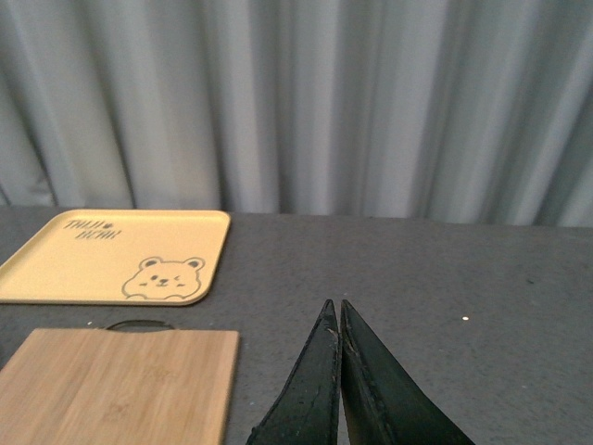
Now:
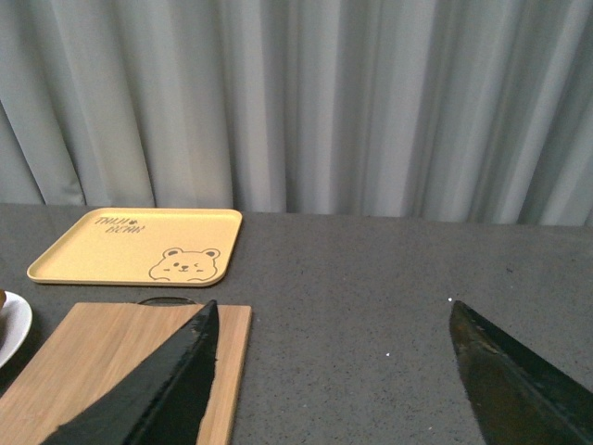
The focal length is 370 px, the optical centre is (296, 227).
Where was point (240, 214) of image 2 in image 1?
[228, 216]
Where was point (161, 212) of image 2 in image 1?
[139, 214]
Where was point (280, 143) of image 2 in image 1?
[271, 136]
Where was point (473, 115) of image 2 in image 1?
[489, 105]
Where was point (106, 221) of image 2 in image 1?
[77, 224]
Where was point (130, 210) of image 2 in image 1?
[104, 212]
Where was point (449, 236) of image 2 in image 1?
[460, 241]
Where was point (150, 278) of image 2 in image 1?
[123, 295]
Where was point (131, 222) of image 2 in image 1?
[105, 225]
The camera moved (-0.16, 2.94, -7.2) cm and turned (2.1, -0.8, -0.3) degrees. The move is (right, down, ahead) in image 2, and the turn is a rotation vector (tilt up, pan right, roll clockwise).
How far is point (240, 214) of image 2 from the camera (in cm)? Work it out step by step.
Match in image 1: (228, 216)
Lens distortion: small
Without the rotation = (228, 216) rotated by (-2.1, 0.8, 0.3) degrees = (233, 229)
Shift in y = 229 − 214 = 15 px
Pixels from centre = 229 − 227 = 2 px
Depth = (focal length × move down − pixels from centre × move ahead) / shift = (370 × 2.94 − 2 × (-7.2)) / 15 = (1087.8 − (-14.4)) / 15 = 1102.2 / 15 = 73.5 cm
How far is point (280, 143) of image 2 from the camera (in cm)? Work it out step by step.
Match in image 1: (271, 136)
Lens distortion: small
Without the rotation = (271, 136) rotated by (-2.1, 0.8, 0.3) degrees = (277, 150)
Shift in y = 150 − 143 = 7 px, too small to triangulate
Depth by eye ≈ 69.9 cm
